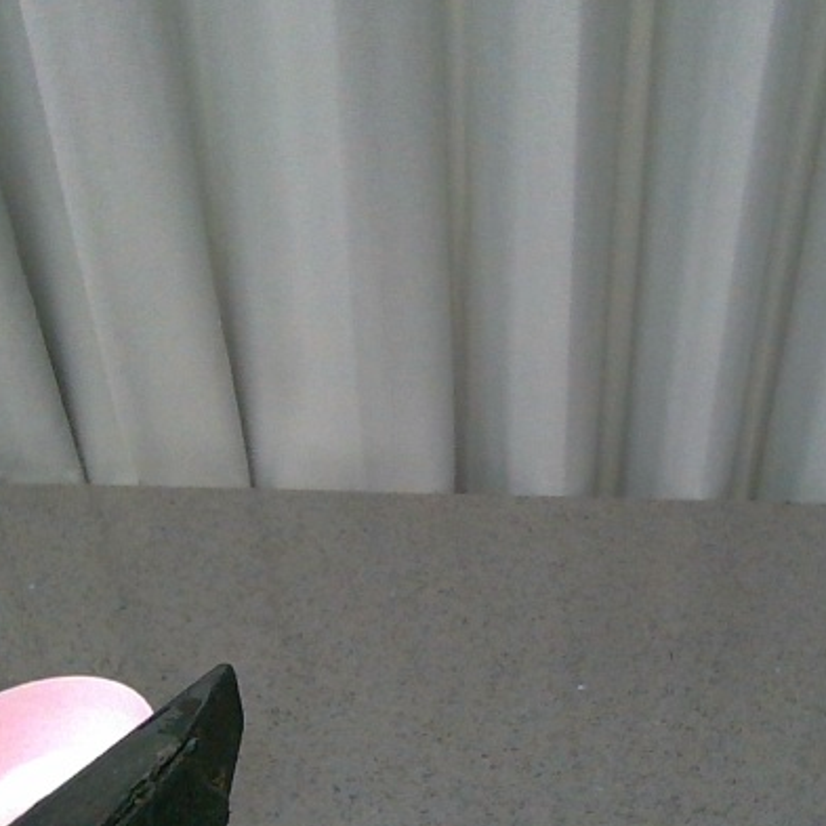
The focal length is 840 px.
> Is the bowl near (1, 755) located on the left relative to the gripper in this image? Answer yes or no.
Yes.
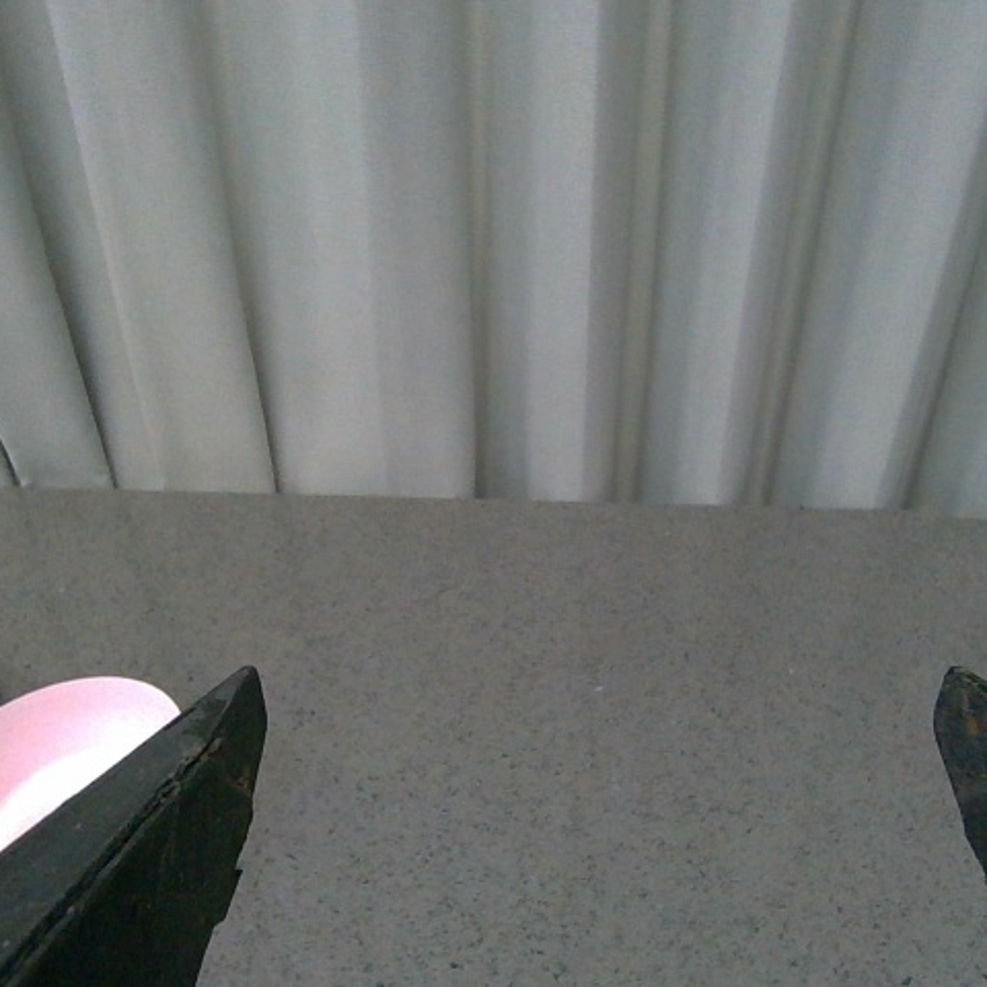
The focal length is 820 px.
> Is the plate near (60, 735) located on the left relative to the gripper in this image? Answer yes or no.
Yes.
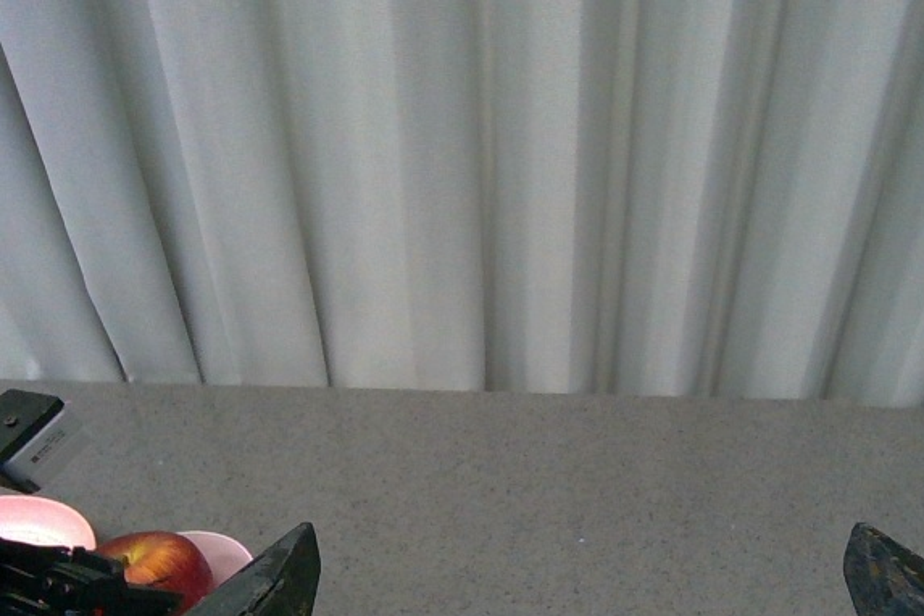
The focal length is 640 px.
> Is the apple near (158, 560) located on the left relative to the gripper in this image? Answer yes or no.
Yes.
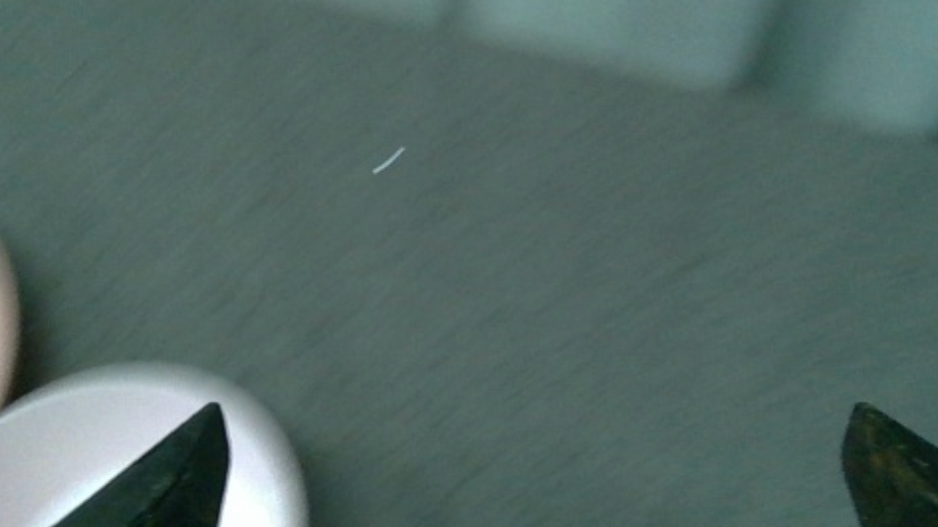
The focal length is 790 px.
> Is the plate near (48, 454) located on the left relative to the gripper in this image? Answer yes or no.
Yes.
